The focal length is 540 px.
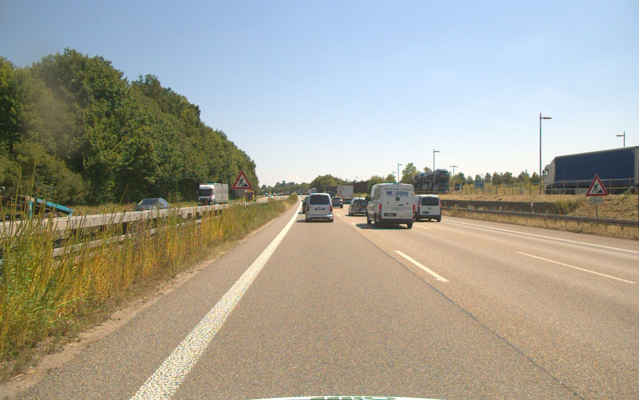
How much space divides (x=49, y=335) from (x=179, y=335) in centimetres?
133

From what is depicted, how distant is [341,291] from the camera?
898cm

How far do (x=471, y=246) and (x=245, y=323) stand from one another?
1278 cm

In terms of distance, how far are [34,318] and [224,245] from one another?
37.1 feet

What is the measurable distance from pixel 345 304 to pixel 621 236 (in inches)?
764

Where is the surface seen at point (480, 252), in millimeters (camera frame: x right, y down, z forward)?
(4645, 1576, 16041)

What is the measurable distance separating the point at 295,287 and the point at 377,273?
2518mm

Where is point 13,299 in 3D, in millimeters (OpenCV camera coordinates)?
(-3136, 985, 5417)

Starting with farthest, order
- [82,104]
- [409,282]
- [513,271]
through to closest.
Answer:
[82,104] > [513,271] > [409,282]

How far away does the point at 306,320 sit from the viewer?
6964 millimetres

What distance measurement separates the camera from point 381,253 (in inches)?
599

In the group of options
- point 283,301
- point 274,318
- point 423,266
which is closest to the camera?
point 274,318

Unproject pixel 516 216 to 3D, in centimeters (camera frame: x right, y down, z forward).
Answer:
(1298, 129, 3635)

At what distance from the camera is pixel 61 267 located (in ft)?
19.0

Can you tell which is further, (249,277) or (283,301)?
(249,277)

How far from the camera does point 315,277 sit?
10561mm

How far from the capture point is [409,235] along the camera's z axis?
73.9ft

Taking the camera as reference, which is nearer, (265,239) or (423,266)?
(423,266)

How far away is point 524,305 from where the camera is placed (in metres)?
8.02

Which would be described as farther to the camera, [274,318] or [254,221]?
[254,221]

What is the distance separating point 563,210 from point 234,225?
79.0 ft

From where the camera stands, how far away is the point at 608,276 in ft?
36.8

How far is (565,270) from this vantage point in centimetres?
1206
